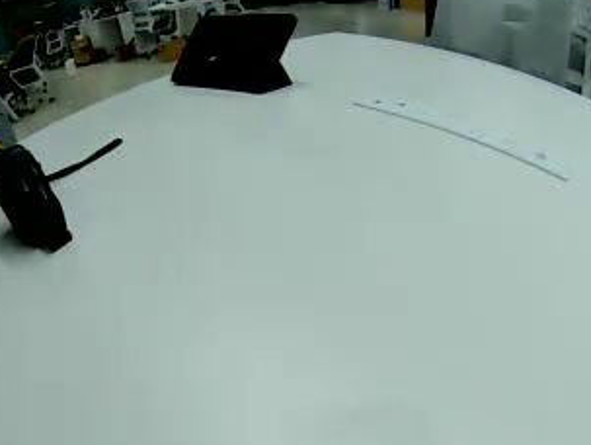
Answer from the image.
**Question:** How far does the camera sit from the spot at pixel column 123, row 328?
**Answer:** 9.3 inches.

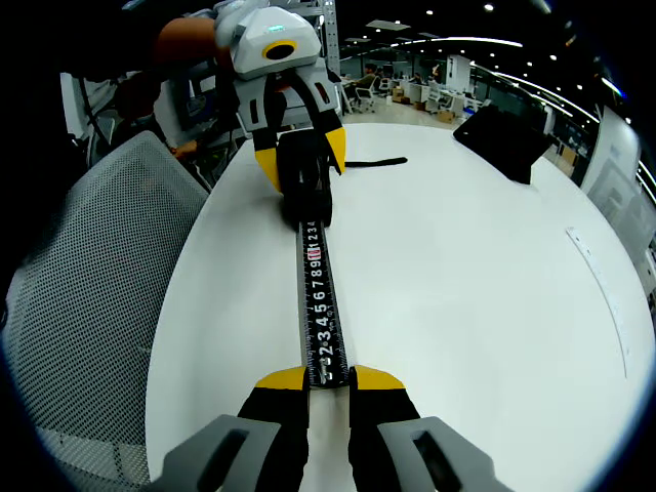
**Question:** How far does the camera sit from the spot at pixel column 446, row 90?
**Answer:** 104.1 inches.

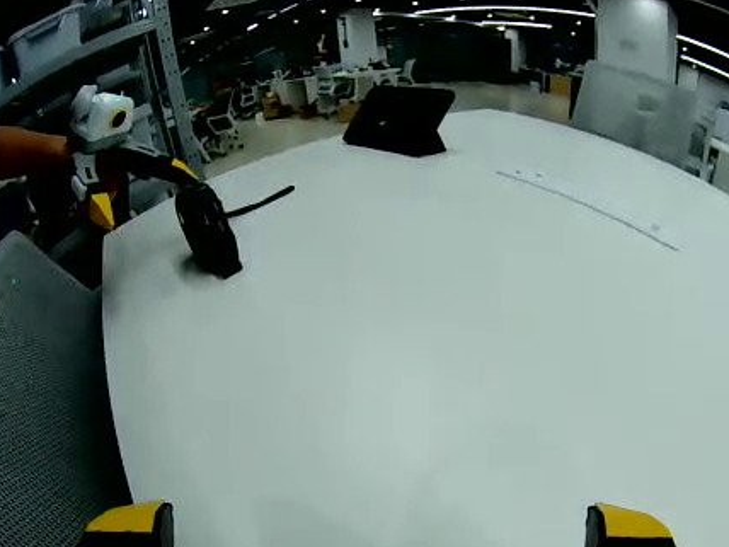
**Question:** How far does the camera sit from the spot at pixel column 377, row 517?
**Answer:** 6.0 inches.

